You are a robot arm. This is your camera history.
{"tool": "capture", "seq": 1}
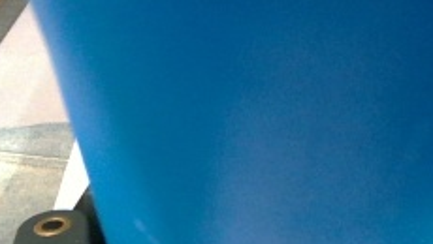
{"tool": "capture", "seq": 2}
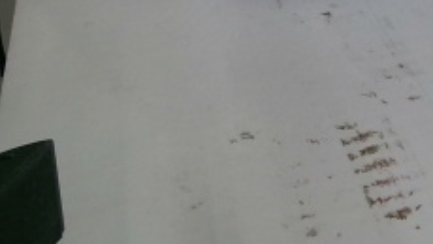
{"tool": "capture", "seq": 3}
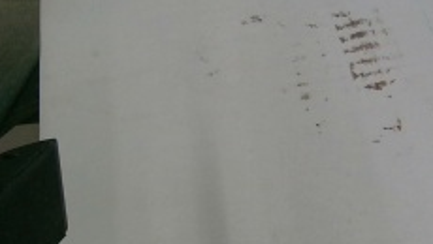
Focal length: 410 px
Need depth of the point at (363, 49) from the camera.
31.1 cm
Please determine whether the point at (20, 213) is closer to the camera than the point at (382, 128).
yes
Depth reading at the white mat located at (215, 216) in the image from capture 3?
25.5 cm
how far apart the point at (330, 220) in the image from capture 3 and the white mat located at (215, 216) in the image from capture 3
7.3 cm
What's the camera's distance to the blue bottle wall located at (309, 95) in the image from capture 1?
4.2 cm
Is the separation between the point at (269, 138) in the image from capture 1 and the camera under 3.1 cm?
no
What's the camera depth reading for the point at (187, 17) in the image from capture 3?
31.7 cm
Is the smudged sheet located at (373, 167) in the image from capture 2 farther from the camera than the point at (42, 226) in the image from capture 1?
yes
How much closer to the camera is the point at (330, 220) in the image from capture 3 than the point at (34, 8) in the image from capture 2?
8.6 cm
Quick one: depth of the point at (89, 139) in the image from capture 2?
26.5 cm
